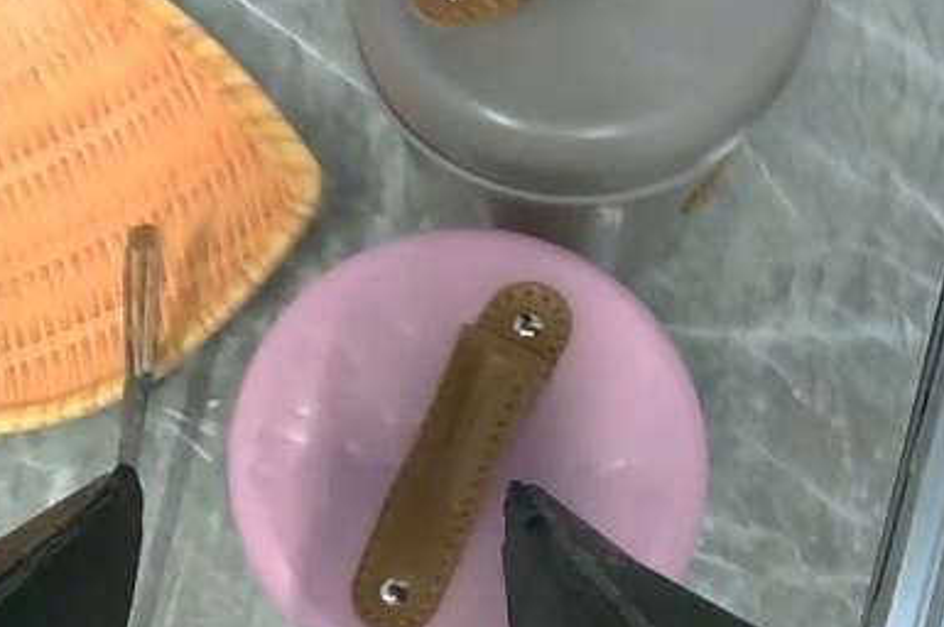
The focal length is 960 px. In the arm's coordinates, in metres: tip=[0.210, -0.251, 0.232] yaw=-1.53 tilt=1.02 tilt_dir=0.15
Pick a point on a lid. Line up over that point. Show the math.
Lid: pixel (337, 397)
Spot straight below the gripper: (379, 502)
Offset right in the image ≈ -0.009 m
Offset up in the image ≈ 0.022 m
Image right, in the arm's axes = (cos(yaw), sin(yaw)) = (cos(-1.53), sin(-1.53)) = (0.041, -0.999)
Image up, in the arm's axes = (-sin(yaw), cos(yaw)) = (0.999, 0.041)
Move = offset right · image right + offset up · image up = -0.009 · (0.041, -0.999) + 0.022 · (0.999, 0.041) = (0.022, 0.010) m
Goal = tip + move = (0.210, -0.251) + (0.022, 0.010) = (0.232, -0.241) m
Distance to move = √(0.022² + 0.010²) = 0.024 m
Lined up before the move (within 0.02 m)? 0.024 ≥ 0.02, so no
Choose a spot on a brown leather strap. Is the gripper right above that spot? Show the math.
Brown leather strap: pixel (511, 349)
Spot straight below the gripper: (379, 502)
Offset right in the image ≈ 0.028 m
Offset up in the image ≈ 0.032 m
Image right, in the arm's axes = (cos(yaw), sin(yaw)) = (cos(-1.53), sin(-1.53)) = (0.041, -0.999)
Image up, in the arm's axes = (-sin(yaw), cos(yaw)) = (0.999, 0.041)
Move = offset right · image right + offset up · image up = 0.028 · (0.041, -0.999) + 0.032 · (0.999, 0.041) = (0.033, -0.027) m
Goal = tip + move = (0.210, -0.251) + (0.033, -0.027) = (0.243, -0.278) m
Distance to move = √(0.033² + (-0.027)²) = 0.043 m
Lined up (within 0.02 m)? 0.043 ≥ 0.02, so no
